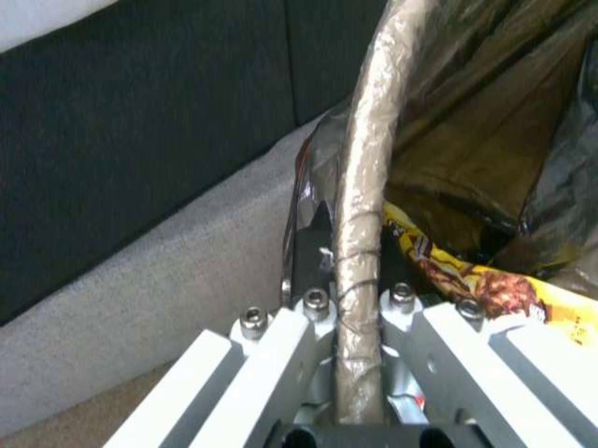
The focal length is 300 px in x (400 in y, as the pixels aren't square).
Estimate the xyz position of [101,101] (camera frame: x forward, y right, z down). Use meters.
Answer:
(0.200, -0.131, -0.063)

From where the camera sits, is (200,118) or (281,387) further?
(200,118)

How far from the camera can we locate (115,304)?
0.30 m

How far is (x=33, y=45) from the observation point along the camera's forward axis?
166 millimetres

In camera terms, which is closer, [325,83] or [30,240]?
[30,240]

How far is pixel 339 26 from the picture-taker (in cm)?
28.5

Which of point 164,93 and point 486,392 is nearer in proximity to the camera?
point 486,392

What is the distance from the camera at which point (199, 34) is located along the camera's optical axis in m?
0.22

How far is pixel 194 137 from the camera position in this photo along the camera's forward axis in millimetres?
257

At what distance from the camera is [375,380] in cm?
9.1

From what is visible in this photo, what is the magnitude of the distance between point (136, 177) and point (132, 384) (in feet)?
0.84

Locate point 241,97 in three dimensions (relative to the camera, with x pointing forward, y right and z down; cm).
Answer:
(26.5, -4.9, -8.5)

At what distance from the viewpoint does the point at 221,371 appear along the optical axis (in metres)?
0.08

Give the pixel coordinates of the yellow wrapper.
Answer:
(486, 284)

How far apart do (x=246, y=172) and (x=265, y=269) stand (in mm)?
101

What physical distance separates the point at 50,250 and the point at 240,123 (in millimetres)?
170

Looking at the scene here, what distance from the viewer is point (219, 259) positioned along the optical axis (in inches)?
12.72

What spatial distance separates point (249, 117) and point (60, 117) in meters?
0.14
